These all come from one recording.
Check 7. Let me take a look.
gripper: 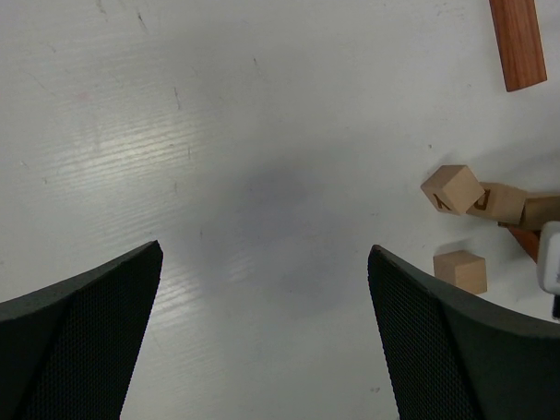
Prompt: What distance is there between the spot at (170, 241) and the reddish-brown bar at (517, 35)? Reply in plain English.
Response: The estimated distance from the reddish-brown bar at (517, 35) to the spot at (170, 241) is 33.1 centimeters.

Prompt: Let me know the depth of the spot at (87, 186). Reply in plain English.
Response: From where the picture was taken, the spot at (87, 186) is about 25.8 centimeters away.

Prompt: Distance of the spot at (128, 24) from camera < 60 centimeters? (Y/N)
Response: Y

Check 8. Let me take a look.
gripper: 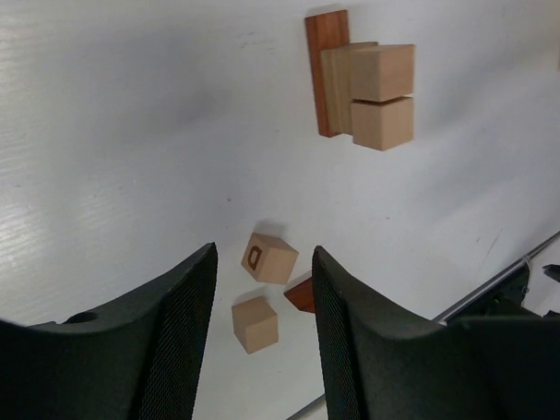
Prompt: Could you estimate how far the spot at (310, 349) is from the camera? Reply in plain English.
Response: From the viewpoint of this photo, the spot at (310, 349) is 38.6 centimeters away.

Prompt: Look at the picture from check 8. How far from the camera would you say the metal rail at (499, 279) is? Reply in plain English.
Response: The camera sees the metal rail at (499, 279) at a depth of 56.2 centimeters.

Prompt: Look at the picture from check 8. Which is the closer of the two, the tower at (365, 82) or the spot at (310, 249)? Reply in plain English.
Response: Comparing how far the tower at (365, 82) and the spot at (310, 249) are from the camera, the nearer is the tower at (365, 82).

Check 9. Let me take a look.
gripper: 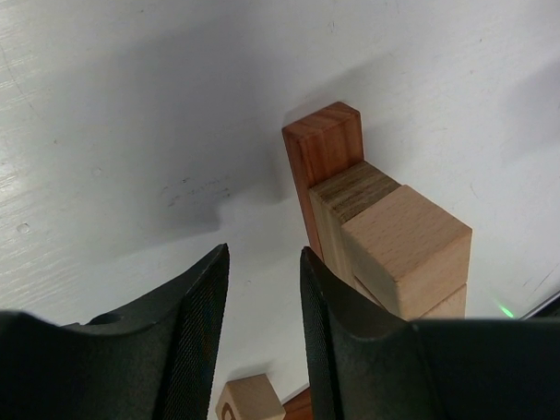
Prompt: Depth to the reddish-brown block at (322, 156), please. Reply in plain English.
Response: The camera is separated from the reddish-brown block at (322, 156) by 14.6 centimeters.

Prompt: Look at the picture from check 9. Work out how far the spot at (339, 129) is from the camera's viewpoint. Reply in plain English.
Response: Seen from the camera, the spot at (339, 129) lies at a depth of 14.2 centimeters.

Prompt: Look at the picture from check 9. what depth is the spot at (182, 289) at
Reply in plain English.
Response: Along the camera's viewing axis, the spot at (182, 289) is 9.5 centimeters out.

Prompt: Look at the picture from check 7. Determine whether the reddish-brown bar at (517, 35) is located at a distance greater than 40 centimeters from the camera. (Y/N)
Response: N

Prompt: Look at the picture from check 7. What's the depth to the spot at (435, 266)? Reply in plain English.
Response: The spot at (435, 266) has a depth from the camera of 32.3 centimeters.

